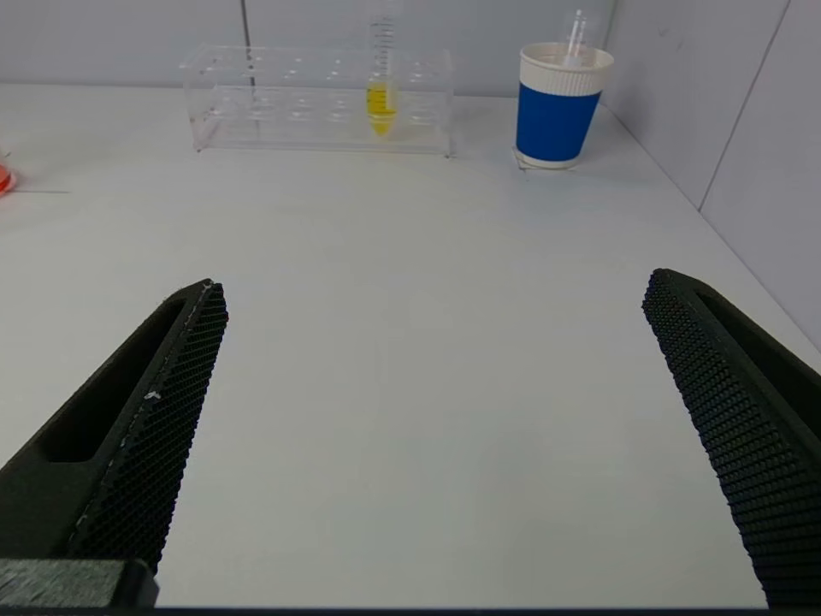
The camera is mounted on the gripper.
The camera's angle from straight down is 52 deg.
